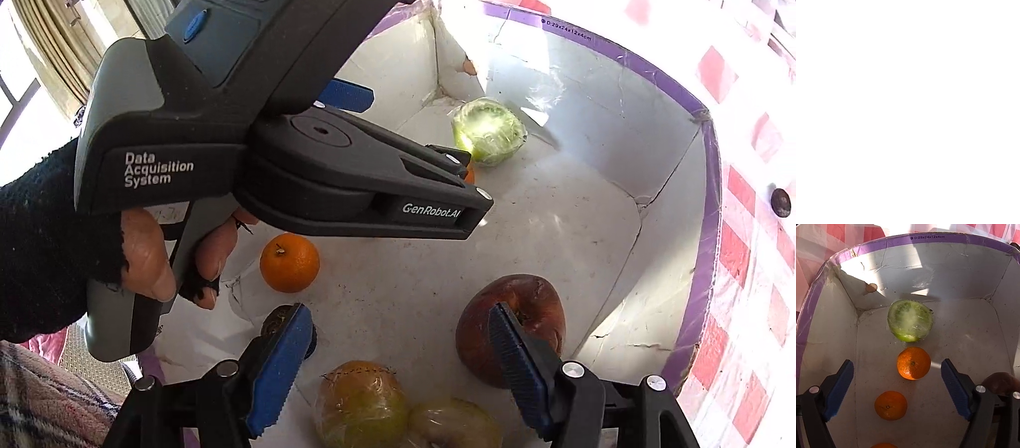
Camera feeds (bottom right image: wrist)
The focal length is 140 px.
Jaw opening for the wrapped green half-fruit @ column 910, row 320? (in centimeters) approx. 5.9 centimeters
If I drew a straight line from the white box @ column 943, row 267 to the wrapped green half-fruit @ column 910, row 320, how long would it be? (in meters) approx. 0.085 meters
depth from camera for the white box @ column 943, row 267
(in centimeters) approx. 16.8 centimeters
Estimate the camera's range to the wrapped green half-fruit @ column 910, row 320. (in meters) approx. 0.178 meters
